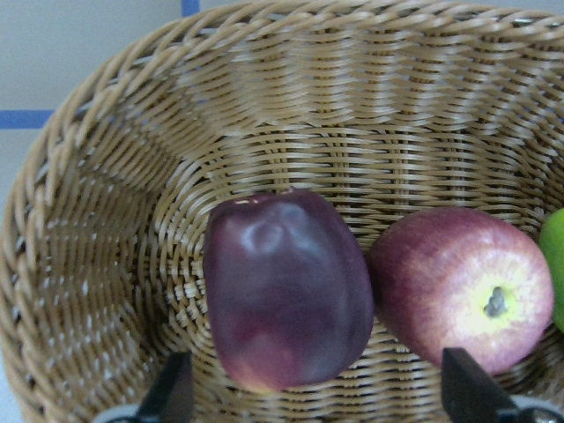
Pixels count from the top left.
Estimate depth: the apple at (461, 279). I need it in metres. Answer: 0.163 metres
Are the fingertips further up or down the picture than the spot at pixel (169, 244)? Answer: Down
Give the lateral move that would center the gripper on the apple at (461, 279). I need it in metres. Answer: Right: 0.059 metres
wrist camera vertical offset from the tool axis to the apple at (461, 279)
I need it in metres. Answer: Up: 0.030 metres
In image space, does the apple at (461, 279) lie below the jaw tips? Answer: No
